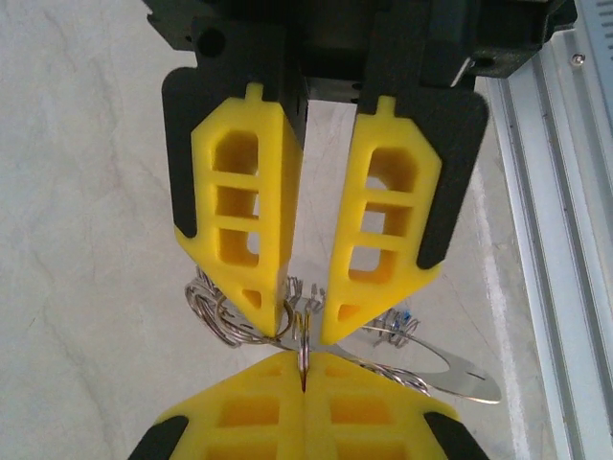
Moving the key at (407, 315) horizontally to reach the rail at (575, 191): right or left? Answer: right
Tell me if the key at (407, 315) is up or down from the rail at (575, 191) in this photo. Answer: down
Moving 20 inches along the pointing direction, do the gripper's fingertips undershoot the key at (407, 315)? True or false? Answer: false
